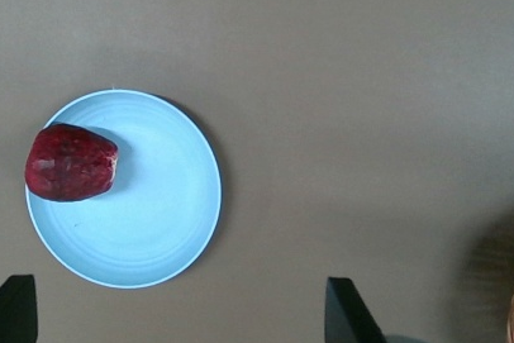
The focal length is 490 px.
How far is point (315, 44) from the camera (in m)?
0.47
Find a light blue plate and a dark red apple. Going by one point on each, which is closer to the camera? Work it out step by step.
Light blue plate: at (133, 236), depth ≈ 50.4 cm
Dark red apple: at (71, 165), depth ≈ 44.6 cm
Compare the depths: 44.6 < 50.4
Closer: dark red apple
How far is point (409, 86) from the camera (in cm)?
46.8
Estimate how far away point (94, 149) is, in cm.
45.7
